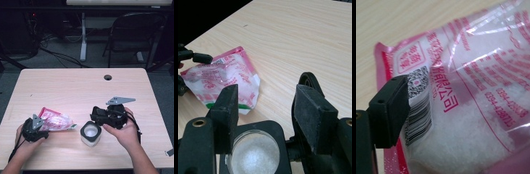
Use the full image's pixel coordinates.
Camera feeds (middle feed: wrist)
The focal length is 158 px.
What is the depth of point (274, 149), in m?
0.173
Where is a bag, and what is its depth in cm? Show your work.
Location: (224, 77)
Endpoints: (200, 100), (256, 71)
Size in pixels = √((256 − 200)² + (100 − 71)²) = 63 px
Real size ≈ 12.9 cm
Depth = focal length × real size ÷ size in pixels = 158 × 12.9 ÷ 63 = 32.4 cm
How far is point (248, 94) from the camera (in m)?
0.298
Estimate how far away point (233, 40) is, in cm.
45.4
